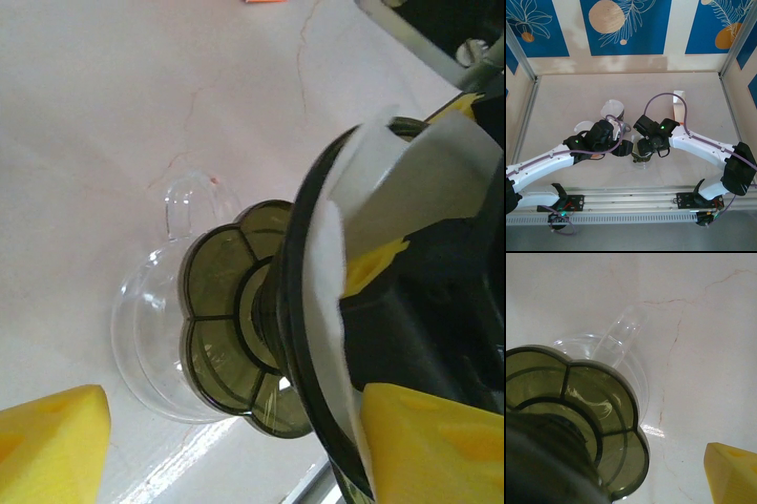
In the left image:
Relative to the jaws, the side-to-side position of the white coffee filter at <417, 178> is five centimetres to the right.
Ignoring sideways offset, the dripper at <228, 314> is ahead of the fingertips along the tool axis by six centimetres.
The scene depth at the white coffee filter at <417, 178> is twelve centimetres.
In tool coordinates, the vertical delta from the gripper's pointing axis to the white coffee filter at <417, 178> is four centimetres up.
